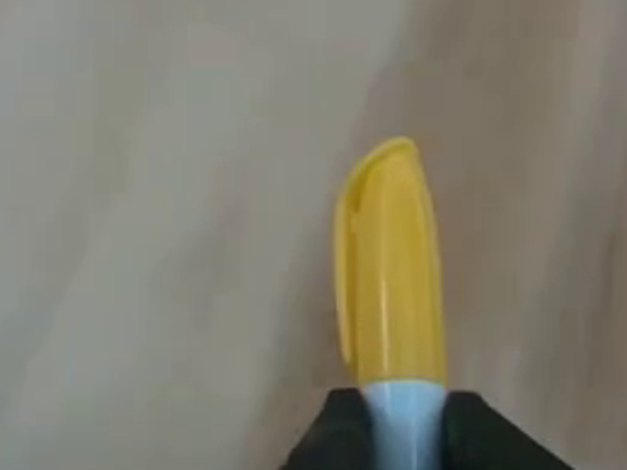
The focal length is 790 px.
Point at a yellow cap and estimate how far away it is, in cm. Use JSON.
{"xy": [383, 224], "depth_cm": 11.1}
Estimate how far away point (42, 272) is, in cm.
14.8
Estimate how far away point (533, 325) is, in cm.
14.7
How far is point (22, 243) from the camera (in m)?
0.151
